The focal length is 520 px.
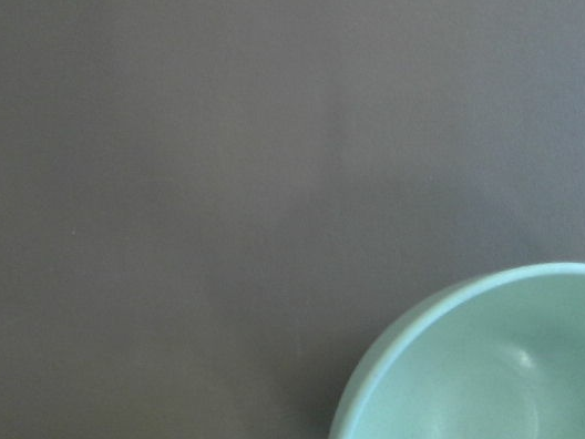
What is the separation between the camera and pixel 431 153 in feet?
0.675

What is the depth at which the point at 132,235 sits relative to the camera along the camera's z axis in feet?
0.659

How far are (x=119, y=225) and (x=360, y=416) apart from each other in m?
0.114

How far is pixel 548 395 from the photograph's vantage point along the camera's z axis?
0.628 ft

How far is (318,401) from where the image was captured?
20.7 cm

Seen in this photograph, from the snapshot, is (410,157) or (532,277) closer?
(532,277)

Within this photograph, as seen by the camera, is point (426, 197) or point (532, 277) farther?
point (426, 197)

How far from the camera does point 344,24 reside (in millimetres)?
202

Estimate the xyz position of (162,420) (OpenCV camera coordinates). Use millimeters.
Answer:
(-51, 79, 204)

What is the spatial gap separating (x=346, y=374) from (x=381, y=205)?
2.71 inches

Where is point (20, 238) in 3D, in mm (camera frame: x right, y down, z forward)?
(-105, 8, 199)

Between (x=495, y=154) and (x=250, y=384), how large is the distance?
0.134 m

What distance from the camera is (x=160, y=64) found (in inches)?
7.84

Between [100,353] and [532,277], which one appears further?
[100,353]

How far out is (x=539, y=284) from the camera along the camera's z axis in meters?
0.175

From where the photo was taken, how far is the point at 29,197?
198 mm

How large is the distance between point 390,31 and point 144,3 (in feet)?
0.317

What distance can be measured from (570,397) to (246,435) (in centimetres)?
12.3

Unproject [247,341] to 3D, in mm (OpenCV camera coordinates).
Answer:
(-18, 48, 205)

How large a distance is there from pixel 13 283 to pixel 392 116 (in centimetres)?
16.2

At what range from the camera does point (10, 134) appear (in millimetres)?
197
